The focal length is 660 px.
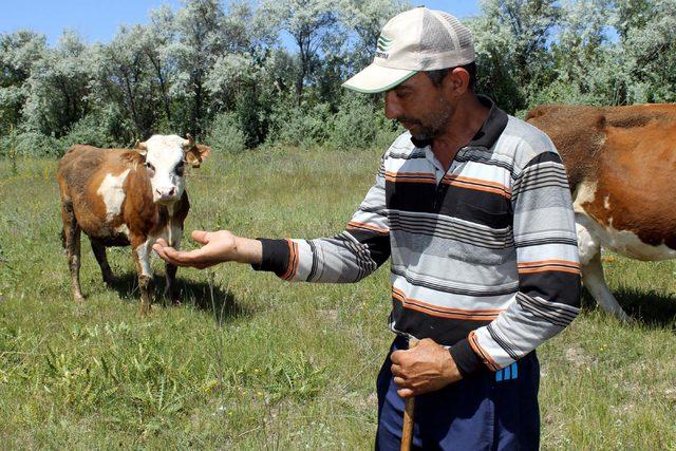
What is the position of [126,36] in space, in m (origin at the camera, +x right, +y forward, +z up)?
(-12.01, 37.38, 10.72)

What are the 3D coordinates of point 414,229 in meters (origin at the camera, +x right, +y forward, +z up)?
(0.25, 2.15, -0.01)

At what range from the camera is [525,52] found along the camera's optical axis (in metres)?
37.0

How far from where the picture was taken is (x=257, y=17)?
127 ft

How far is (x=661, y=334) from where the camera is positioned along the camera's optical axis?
544 cm

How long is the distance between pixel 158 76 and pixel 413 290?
1556 inches

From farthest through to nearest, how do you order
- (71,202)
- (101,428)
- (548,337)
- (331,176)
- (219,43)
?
(219,43) > (331,176) > (71,202) > (101,428) > (548,337)

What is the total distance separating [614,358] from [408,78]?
3989mm

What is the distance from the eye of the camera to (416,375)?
2.00 metres

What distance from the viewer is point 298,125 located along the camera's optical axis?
34844 mm

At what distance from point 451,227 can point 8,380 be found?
399 centimetres

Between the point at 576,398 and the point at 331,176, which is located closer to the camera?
the point at 576,398

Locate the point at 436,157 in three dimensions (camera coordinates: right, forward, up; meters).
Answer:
(0.32, 2.10, 0.22)

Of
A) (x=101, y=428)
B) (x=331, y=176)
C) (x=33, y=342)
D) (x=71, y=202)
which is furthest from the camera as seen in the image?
(x=331, y=176)

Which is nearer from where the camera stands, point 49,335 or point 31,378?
point 31,378

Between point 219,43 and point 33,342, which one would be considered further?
point 219,43

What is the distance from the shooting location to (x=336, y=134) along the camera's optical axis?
29453mm

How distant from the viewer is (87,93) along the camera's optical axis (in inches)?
1626

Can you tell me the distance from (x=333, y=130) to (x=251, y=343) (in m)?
28.9

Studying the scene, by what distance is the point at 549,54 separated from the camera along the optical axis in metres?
37.1

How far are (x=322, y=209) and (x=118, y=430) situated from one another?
6413mm

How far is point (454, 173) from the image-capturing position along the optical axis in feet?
6.57

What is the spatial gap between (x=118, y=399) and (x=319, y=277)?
9.01ft
